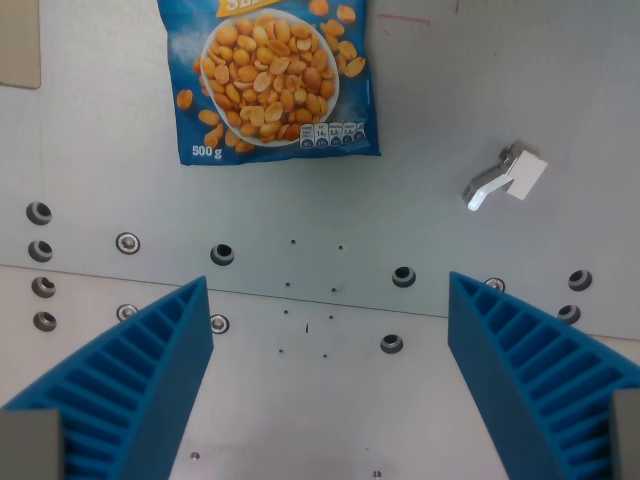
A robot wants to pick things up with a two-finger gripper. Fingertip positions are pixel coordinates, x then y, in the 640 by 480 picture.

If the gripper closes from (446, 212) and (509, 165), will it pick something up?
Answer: No

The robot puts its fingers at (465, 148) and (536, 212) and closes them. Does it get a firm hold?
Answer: Yes

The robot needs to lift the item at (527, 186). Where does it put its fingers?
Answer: [[478, 157], [524, 203]]

